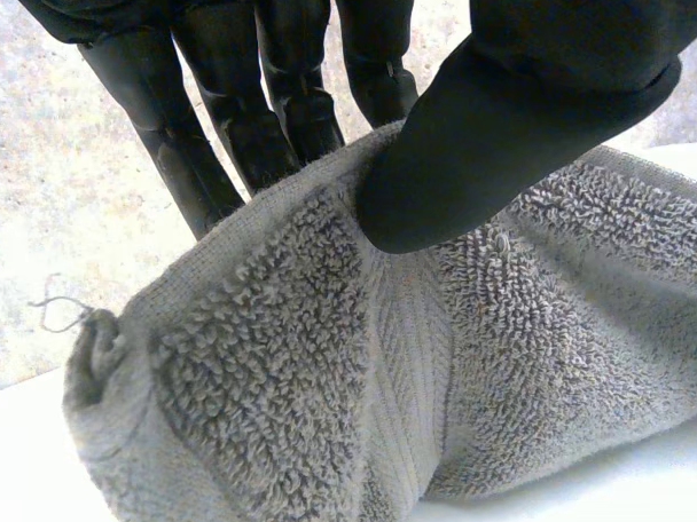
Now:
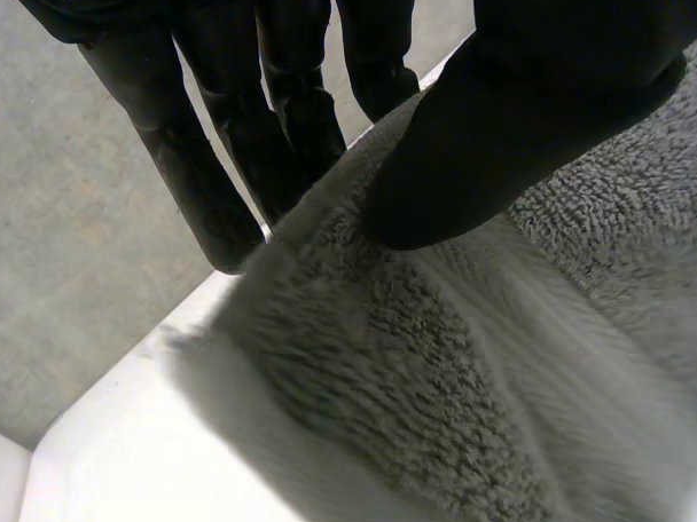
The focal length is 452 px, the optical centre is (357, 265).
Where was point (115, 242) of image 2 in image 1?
[136, 240]
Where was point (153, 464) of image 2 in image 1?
[37, 508]
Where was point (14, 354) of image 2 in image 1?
out of view
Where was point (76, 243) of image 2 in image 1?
[98, 226]
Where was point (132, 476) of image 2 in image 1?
[6, 514]
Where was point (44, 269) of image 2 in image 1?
[54, 238]
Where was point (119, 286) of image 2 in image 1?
[119, 285]
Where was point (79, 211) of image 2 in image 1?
[117, 197]
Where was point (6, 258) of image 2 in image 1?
[24, 212]
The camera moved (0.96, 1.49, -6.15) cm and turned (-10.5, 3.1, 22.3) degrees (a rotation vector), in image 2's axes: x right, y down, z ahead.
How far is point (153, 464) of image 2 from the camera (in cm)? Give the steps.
Same point in image 1: (37, 508)
Lens distortion: small
Without the rotation = (37, 508) rotated by (10.5, -3.1, -22.3) degrees = (128, 515)
Disparity in y = 515 - 464 = 51 px
Pixels from centre = 515 - 265 = 250 px
Depth = (focal length * move down - pixels from centre * move ahead) / disparity = (452 * 1.49 - 250 * (-6.15)) / 51 = (673.48 - (-1537.5)) / 51 = 2210.98 / 51 = 43.4 cm
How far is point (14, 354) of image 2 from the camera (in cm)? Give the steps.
Same point in image 1: out of view, so can't triangulate
Depth: about 57.1 cm
